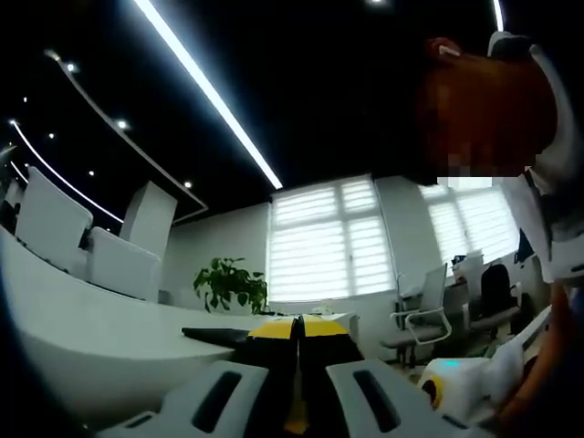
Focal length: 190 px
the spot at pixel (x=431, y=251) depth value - 2.04 meters.
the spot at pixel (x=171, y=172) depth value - 2.73 meters.
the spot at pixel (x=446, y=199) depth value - 2.23 meters.
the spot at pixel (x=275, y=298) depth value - 2.58 meters.
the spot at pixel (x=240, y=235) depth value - 3.21 meters.
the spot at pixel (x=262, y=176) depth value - 3.11 meters.
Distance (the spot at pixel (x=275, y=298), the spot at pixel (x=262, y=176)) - 1.93 meters.
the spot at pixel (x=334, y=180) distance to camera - 3.10 meters.
